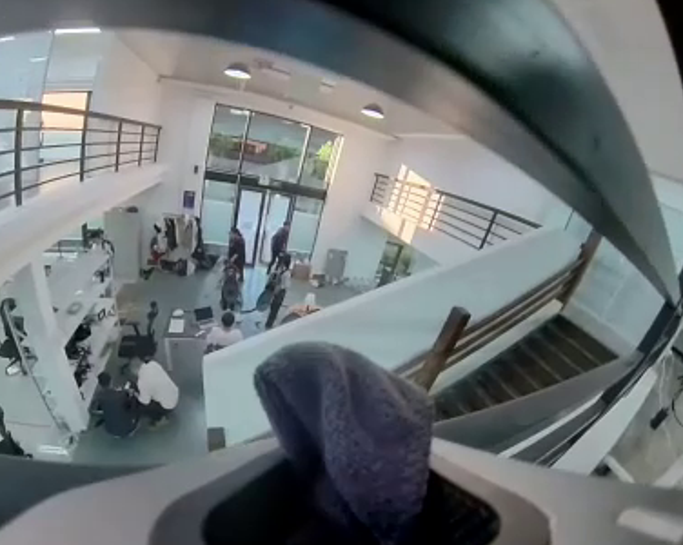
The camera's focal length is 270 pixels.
pixel of the handrail - [456, 220]
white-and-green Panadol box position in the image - Can't see any white-and-green Panadol box
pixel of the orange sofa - No orange sofa visible
pixel [197, 433] distance from viewpoint - 2.64 m
